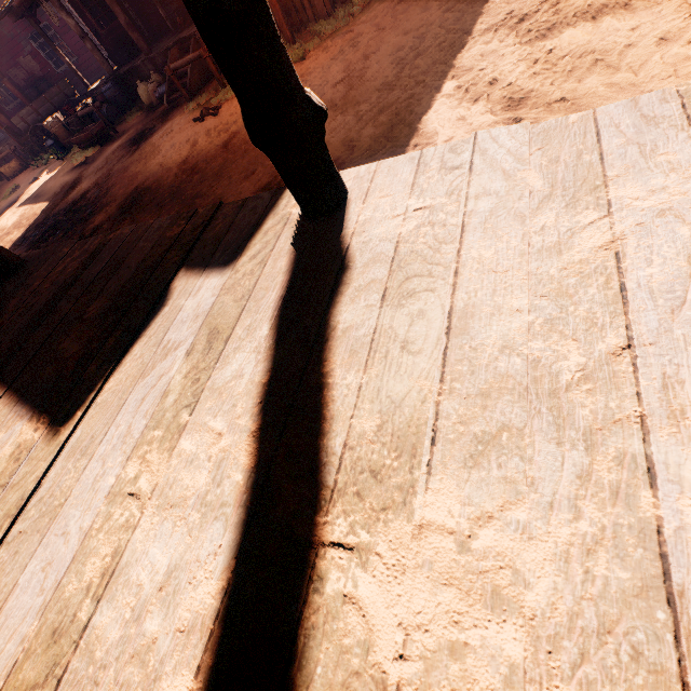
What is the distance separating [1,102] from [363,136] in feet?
83.2

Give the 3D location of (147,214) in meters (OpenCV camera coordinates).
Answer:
(-3.46, -2.29, 6.04)

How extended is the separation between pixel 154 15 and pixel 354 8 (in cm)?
1022

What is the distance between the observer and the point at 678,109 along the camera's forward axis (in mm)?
1288

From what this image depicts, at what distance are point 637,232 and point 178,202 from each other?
6.25m

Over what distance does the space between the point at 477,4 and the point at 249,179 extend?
4.33 meters

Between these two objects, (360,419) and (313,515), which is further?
(360,419)

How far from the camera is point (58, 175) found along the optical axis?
38.9ft

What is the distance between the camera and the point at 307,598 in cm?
89

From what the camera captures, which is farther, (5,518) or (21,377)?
(21,377)

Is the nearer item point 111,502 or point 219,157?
point 111,502

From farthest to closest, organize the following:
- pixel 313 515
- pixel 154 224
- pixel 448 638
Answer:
pixel 154 224
pixel 313 515
pixel 448 638

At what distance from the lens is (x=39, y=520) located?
4.82ft

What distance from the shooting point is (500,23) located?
454 cm

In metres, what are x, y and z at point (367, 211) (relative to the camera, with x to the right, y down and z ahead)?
(0.11, -0.67, 1.72)

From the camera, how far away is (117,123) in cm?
1276

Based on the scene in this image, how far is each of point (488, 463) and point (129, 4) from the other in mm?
18688

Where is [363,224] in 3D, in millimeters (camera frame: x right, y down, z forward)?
(86, -589, 1677)

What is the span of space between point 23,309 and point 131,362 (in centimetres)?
206

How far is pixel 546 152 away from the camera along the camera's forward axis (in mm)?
1458

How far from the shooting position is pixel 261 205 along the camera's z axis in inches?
88.2

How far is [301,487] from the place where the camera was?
1.06 metres

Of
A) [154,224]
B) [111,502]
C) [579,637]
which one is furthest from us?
[154,224]
